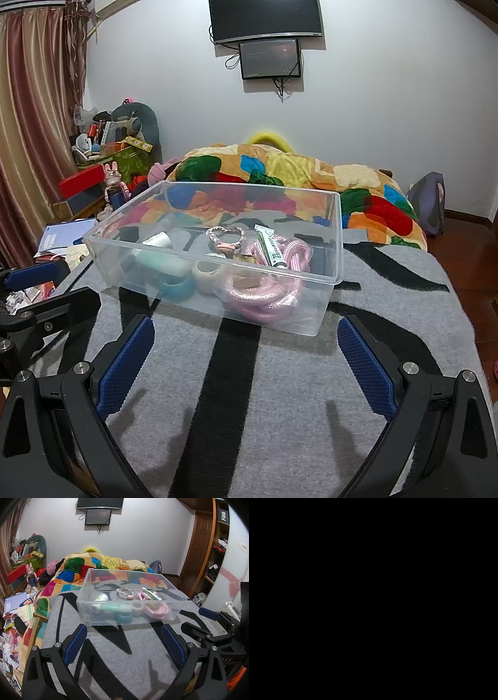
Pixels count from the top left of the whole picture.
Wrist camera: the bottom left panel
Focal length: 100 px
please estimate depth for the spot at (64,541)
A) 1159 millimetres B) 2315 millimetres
A) 1159 millimetres
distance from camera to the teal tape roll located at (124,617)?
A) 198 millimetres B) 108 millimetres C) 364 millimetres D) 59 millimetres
A) 198 millimetres
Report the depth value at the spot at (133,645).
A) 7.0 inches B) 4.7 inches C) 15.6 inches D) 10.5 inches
A) 7.0 inches
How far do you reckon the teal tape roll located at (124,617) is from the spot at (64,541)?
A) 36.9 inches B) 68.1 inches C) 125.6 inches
B) 68.1 inches
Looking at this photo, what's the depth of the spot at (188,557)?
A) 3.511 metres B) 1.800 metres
B) 1.800 metres
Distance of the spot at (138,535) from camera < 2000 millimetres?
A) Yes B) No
A) Yes
